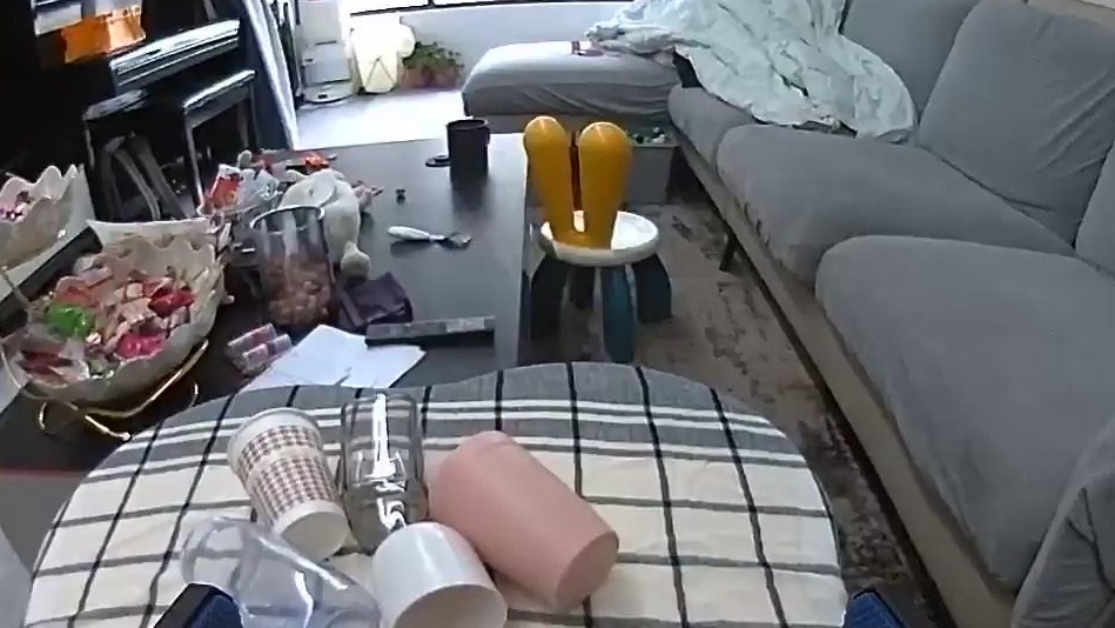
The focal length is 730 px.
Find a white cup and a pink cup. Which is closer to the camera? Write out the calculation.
White cup: at (443, 606), depth ≈ 37.0 cm
Pink cup: at (534, 532), depth ≈ 40.7 cm
Depths: 37.0 < 40.7
Closer: white cup
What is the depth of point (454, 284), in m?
1.00
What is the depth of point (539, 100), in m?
2.40
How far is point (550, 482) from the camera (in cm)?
43.1
